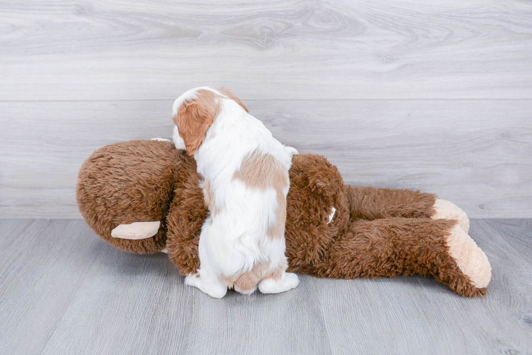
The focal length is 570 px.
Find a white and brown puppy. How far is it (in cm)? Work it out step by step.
Position in the image: (236, 194)
Endpoints: (215, 90), (254, 290)
Apparent size = √((254 - 215)² + (290 - 90)²) = 204 px
Real size ≈ 27.6 cm
Depth = focal length × real size / apparent size = 570 × 27.6 / 204 = 77.1 cm
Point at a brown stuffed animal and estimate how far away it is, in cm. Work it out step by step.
Position in the image: (314, 218)
Endpoints: (80, 185), (483, 253)
Apparent size = √((483 - 80)² + (253 - 185)²) = 409 px
Real size ≈ 59.7 cm
Depth = focal length × real size / apparent size = 570 × 59.7 / 409 = 83.2 cm
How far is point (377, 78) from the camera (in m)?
0.936
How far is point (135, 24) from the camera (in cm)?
91.0
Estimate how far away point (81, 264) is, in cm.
88.8
